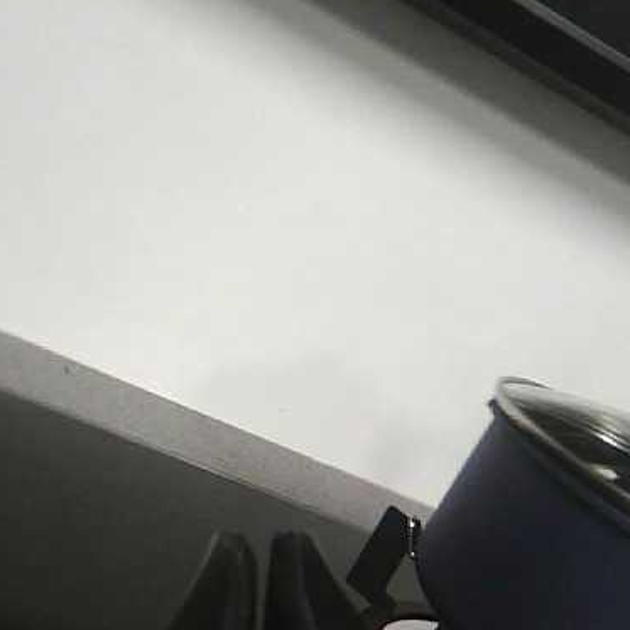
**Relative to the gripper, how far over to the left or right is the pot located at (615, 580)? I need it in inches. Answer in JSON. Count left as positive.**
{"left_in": -4.8}

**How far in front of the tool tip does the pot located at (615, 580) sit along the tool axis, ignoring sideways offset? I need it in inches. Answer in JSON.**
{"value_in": 5.6}

